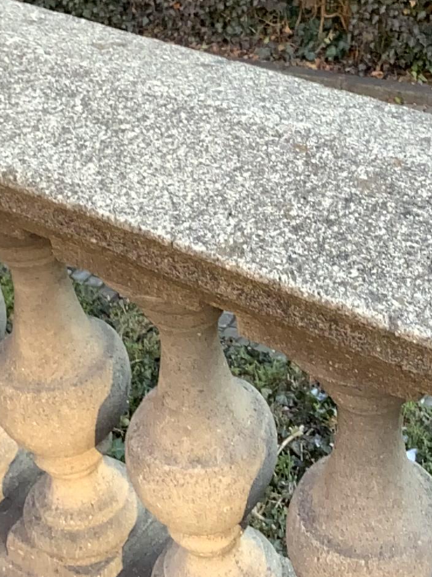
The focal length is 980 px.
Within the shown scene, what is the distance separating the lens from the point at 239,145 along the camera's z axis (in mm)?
957

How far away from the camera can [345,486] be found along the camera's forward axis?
3.79ft

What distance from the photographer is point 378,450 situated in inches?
44.2

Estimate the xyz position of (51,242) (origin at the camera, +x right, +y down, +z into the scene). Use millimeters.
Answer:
(-188, -54, 1146)

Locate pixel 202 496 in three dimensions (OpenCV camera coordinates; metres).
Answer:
(-0.01, 0.26, 1.30)

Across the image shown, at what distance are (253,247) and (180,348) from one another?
1.37 ft

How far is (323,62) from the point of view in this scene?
1179mm

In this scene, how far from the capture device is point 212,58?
1.13 m

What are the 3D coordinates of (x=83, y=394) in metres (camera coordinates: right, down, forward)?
(-0.18, 0.15, 1.42)

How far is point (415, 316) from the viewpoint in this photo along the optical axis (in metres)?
0.77

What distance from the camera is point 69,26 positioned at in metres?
1.21

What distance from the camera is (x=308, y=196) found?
0.88 m

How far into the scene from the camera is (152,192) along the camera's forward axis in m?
0.92
